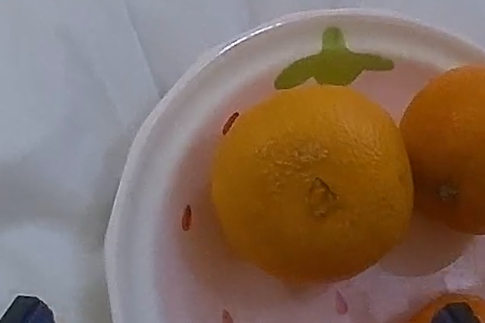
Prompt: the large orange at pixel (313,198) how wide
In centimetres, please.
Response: 5.9cm

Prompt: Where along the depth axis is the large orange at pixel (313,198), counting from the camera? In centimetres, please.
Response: 15.0cm

